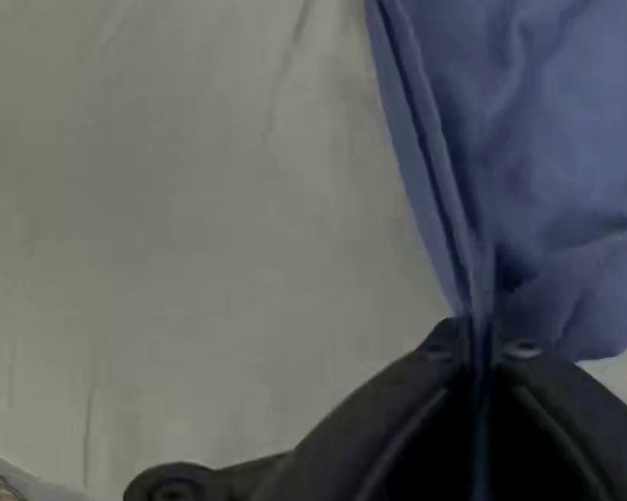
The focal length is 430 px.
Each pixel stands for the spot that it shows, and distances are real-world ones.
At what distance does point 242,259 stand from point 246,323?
2.4cm

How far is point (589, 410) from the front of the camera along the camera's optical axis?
0.06 m

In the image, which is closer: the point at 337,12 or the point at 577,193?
the point at 577,193

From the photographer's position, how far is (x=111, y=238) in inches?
7.14

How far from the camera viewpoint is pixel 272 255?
16.7cm

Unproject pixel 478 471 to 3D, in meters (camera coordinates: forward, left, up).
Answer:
(0.099, -0.036, -0.059)

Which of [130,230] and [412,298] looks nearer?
[412,298]

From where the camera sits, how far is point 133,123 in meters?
0.19

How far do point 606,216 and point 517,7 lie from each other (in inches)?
4.17

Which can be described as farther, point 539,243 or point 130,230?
point 130,230

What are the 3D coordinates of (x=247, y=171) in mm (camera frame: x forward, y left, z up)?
(173, 27, 30)

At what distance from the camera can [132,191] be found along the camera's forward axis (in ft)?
0.60

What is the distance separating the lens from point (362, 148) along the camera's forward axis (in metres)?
0.17

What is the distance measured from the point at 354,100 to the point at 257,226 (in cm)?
6.3

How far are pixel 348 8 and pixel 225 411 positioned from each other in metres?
0.17

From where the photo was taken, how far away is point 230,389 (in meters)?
0.16

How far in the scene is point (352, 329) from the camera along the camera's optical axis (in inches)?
6.18

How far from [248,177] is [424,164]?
7.0 centimetres

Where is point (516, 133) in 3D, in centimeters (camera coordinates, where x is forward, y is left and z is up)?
(15.5, -8.0, 4.6)

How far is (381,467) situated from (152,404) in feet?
0.42

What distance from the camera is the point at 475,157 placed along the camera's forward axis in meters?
0.16
